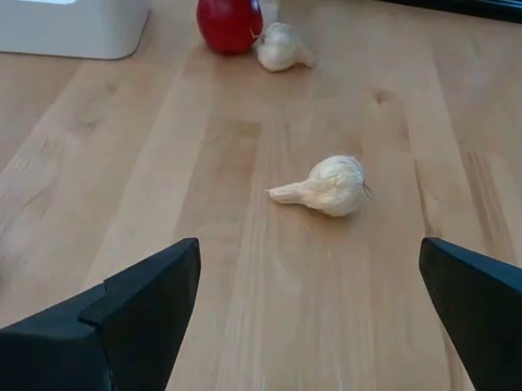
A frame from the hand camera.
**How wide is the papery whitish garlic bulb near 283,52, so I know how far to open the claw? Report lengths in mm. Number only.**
48

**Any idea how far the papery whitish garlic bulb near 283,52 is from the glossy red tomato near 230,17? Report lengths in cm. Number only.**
6.3

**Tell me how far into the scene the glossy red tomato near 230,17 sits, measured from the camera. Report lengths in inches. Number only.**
13.7

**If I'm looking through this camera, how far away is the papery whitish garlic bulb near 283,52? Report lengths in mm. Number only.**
352

